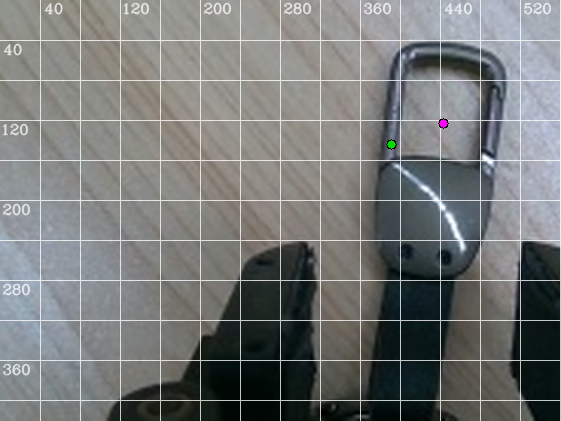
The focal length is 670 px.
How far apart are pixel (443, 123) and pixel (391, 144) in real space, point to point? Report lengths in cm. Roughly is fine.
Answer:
1 cm
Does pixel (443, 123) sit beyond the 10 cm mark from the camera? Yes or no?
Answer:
yes
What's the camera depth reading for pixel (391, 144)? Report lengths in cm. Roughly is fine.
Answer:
12 cm
